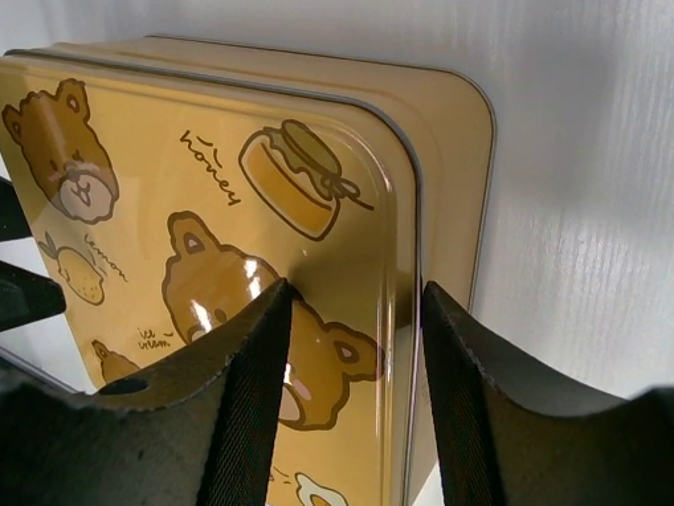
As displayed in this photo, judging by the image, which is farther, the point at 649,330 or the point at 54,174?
the point at 54,174

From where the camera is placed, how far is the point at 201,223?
15.9 cm

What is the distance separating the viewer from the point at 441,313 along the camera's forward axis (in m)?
0.115

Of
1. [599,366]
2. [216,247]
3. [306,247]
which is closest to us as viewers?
[306,247]

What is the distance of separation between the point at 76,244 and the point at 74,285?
0.026 metres

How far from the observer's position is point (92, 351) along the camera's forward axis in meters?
0.250

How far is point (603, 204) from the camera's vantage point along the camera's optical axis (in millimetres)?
157

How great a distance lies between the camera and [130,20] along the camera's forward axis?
9.38 inches

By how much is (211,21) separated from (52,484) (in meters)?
0.207

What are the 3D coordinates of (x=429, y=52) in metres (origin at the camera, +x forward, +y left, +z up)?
(0.167, -0.031, 0.066)

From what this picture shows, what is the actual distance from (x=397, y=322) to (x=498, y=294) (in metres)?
0.069

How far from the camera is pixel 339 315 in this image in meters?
0.144

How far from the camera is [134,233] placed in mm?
183

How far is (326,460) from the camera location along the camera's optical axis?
0.596ft

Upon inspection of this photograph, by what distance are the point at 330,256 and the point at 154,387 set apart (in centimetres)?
6.8

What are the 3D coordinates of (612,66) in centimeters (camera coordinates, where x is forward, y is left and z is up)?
(13.9, -7.8, 5.3)

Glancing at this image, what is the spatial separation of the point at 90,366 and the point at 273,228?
16.6cm

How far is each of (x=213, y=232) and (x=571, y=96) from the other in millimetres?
115

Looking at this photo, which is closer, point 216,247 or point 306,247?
point 306,247

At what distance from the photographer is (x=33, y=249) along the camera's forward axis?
38.9 centimetres

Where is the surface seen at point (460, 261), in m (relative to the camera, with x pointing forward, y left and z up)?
(0.170, -0.041, -0.003)

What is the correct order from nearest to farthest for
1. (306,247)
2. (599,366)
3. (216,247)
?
(306,247) < (216,247) < (599,366)

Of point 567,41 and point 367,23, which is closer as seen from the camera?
point 567,41
